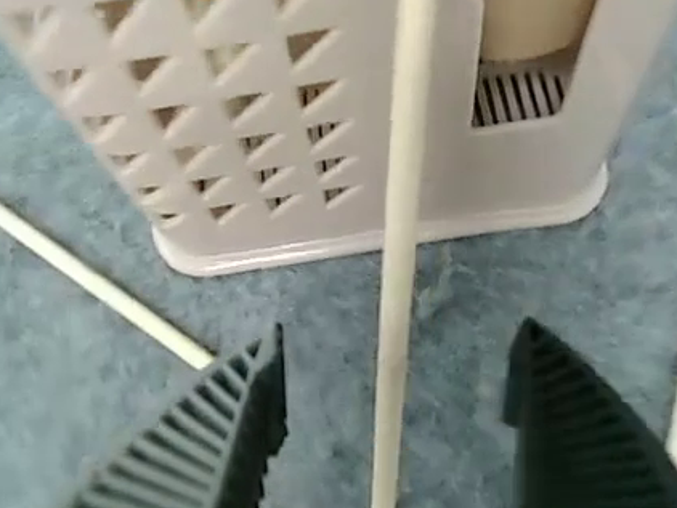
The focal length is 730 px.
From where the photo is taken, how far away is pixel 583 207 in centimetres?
21.4

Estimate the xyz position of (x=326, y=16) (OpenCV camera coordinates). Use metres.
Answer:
(-0.002, -0.049, 0.148)

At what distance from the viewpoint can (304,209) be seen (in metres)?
0.213

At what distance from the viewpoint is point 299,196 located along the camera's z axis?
0.208 metres

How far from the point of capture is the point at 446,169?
0.200m

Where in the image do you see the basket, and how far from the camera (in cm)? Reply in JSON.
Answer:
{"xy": [251, 79], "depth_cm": 16.3}

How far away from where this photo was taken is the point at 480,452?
0.628 ft

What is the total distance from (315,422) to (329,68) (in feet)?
0.310

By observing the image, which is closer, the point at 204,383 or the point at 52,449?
the point at 204,383

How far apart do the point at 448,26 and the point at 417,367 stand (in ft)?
0.311

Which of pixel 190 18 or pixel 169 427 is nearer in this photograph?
pixel 169 427

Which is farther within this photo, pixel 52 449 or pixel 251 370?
pixel 52 449

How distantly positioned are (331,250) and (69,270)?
80mm

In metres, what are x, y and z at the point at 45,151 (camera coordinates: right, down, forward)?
(-0.101, -0.035, 0.252)

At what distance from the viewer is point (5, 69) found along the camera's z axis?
0.269 meters

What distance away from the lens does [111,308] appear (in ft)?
0.723

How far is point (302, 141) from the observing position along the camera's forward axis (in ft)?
0.612

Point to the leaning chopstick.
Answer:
[406,161]

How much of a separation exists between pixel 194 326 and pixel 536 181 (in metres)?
0.108
